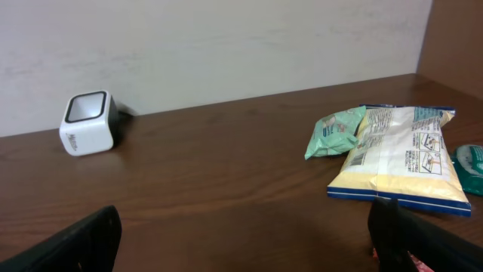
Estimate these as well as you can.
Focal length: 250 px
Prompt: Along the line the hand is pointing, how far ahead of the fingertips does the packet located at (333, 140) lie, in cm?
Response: 26.2 cm.

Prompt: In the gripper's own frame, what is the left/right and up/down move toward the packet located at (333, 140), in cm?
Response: Right: 14.0 cm / down: 8.9 cm.

